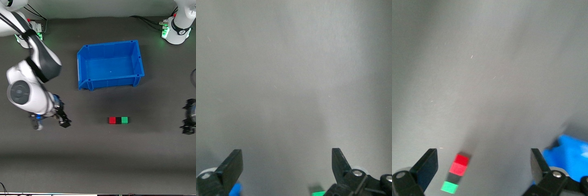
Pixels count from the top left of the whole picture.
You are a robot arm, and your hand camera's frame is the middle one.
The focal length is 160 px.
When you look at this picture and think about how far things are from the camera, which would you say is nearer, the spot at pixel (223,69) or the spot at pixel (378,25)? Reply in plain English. Between the spot at pixel (378,25) and the spot at pixel (223,69), the nearer to the camera turns out to be the spot at pixel (378,25).
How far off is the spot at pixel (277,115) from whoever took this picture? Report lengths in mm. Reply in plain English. The photo places the spot at pixel (277,115) at a depth of 407 mm.
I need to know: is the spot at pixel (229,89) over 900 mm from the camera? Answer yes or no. no
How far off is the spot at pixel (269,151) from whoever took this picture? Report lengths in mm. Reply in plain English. The camera's distance to the spot at pixel (269,151) comes out to 427 mm.
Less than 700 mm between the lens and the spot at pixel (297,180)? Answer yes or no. yes
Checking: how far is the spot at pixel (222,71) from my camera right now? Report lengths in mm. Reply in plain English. The z-distance from the camera to the spot at pixel (222,71) is 415 mm.
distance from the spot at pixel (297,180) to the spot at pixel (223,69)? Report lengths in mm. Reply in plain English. distance from the spot at pixel (297,180) to the spot at pixel (223,69) is roughly 356 mm
